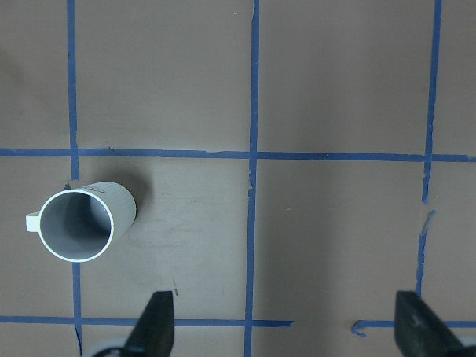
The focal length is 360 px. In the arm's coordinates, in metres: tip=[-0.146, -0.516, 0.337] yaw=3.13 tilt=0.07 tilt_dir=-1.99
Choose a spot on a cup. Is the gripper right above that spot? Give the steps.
Cup: at (79, 221)
Spot straight below the gripper: (257, 200)
Error right in the picture ≈ -0.235 m
Error up in the picture ≈ -0.019 m
Picture right, in the arm's axes = (cos(yaw), sin(yaw)) = (cos(3.13), sin(3.13)) = (-1.000, 0.012)
Picture up, in the arm's axes = (-sin(yaw), cos(yaw)) = (-0.012, -1.000)
Move = error right * picture right + error up * picture up = -0.235 * (-1.000, 0.012) + (-0.019) * (-0.012, -1.000) = (0.235, 0.016) m
Target = tip + move = (-0.146, -0.516) + (0.235, 0.016) = (0.089, -0.500) m
Length of the move = sqrt(0.235^2 + 0.016^2) = 0.236 m
Lined up (within 0.02 m)? 0.236 >= 0.02, so no
